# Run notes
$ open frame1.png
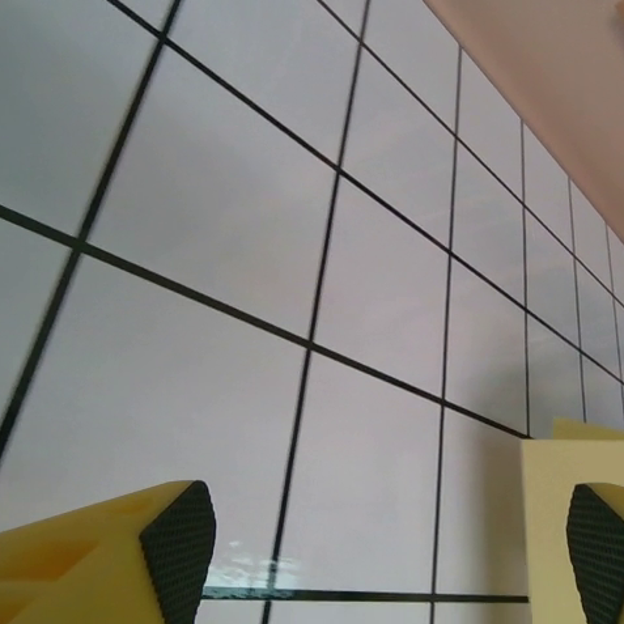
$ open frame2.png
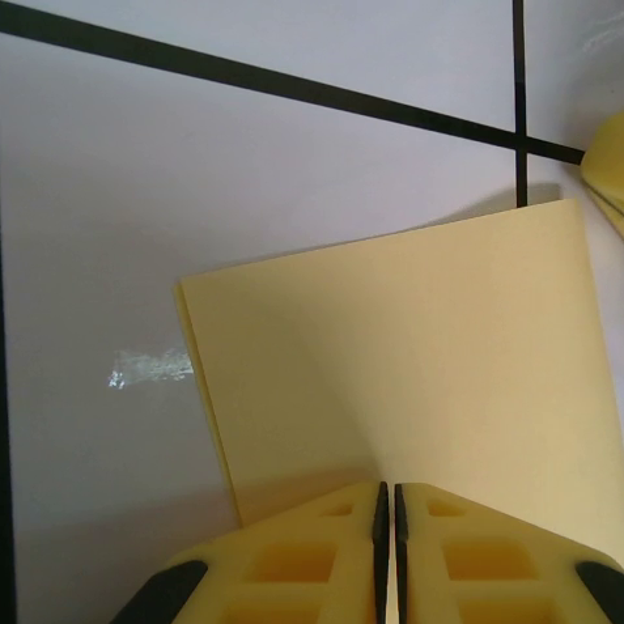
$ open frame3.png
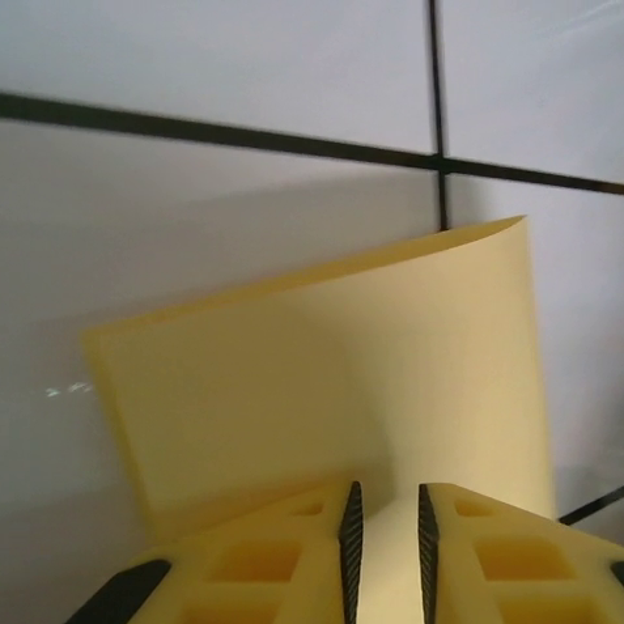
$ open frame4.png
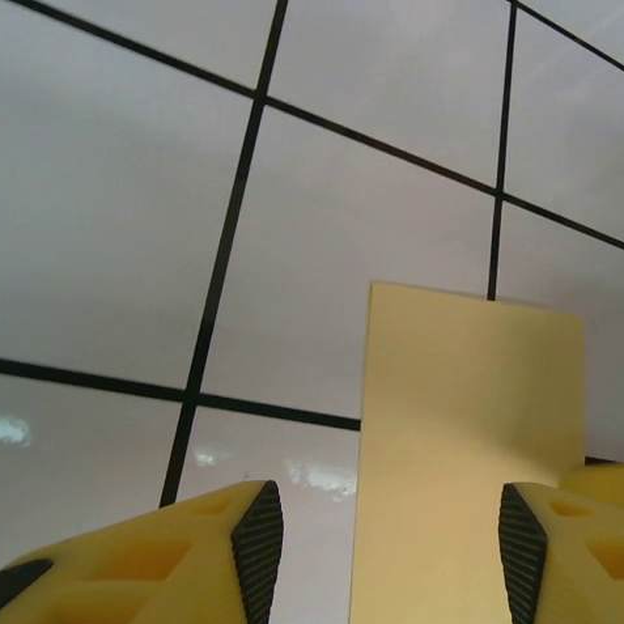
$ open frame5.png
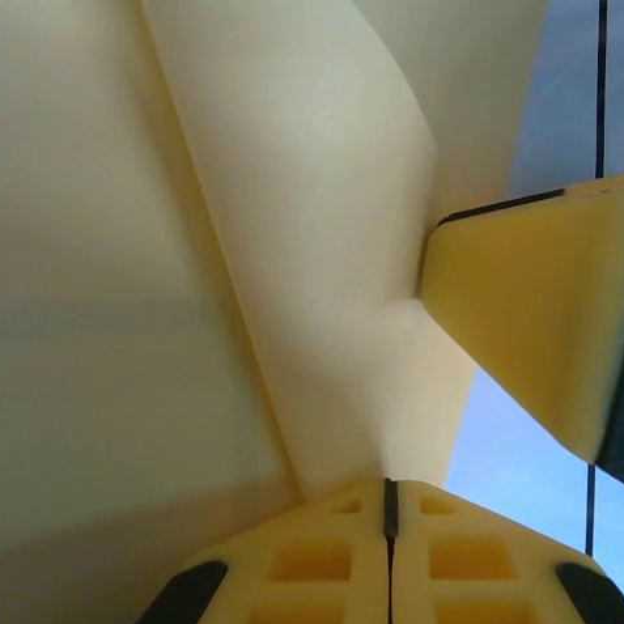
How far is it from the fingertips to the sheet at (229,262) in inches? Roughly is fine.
around 2 inches
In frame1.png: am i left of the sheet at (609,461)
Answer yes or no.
yes
